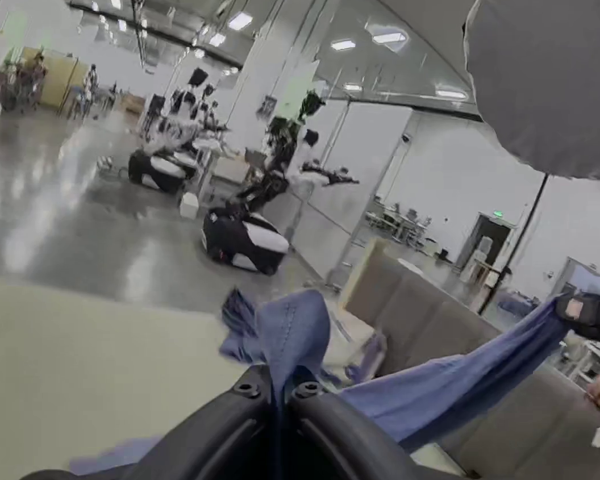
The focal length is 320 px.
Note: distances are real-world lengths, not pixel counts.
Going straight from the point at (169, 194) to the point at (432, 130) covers 7.31 m.
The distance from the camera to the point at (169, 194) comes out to 3.72 m.
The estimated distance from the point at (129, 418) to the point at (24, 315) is 0.34 m.
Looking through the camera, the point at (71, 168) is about 3.00 m away.
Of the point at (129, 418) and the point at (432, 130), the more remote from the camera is the point at (432, 130).
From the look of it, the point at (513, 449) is 0.58 m from the camera.
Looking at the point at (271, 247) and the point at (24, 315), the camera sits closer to the point at (24, 315).
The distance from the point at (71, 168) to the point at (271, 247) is 2.55 m.
